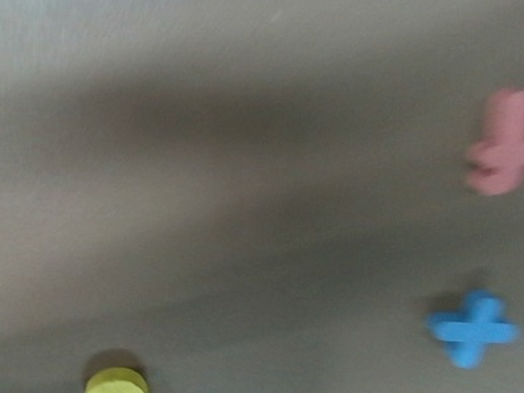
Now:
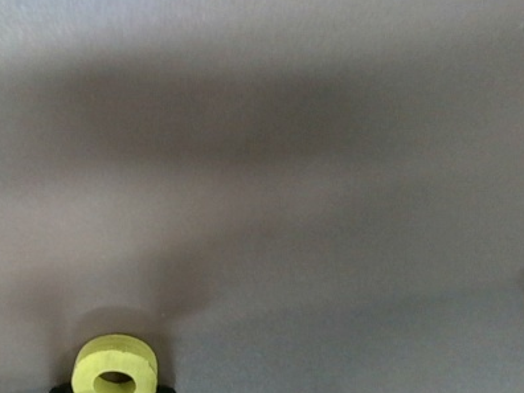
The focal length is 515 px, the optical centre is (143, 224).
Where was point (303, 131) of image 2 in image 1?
[236, 208]
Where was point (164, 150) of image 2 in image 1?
[134, 226]
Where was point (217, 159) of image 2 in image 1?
[174, 231]
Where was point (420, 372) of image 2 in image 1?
[344, 380]
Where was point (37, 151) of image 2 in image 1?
[40, 232]
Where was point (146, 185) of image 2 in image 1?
[122, 252]
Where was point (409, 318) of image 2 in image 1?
[330, 339]
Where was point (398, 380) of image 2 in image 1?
[328, 387]
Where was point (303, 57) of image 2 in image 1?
[231, 157]
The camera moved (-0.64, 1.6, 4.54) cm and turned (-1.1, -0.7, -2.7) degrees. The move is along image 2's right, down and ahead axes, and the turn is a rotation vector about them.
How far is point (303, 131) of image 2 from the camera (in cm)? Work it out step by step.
Match in image 1: (236, 208)
Lens distortion: small
With the camera's turn undone = (236, 208) rotated by (1.1, 0.7, 2.7) degrees = (243, 203)
Parallax in y = 203 − 131 = 72 px
Pixels from centre = 203 − 224 = -21 px
Depth = (focal length × move down − pixels from centre × move ahead) ÷ parallax = (515 × 1.6 − (-21) × 4.54) ÷ 72 = (824 − (-95.34)) ÷ 72 = 919.34 ÷ 72 = 12.8 cm
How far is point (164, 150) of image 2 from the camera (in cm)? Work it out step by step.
Match in image 1: (134, 226)
Lens distortion: small
With the camera's turn undone = (134, 226) rotated by (1.1, 0.7, 2.7) degrees = (140, 216)
Parallax in y = 216 − 150 = 66 px
Pixels from centre = 216 − 224 = -8 px
Depth = (focal length × move down − pixels from centre × move ahead) ÷ parallax = (515 × 1.6 − (-8) × 4.54) ÷ 66 = (824 − (-36.32)) ÷ 66 = 860.32 ÷ 66 = 13.0 cm
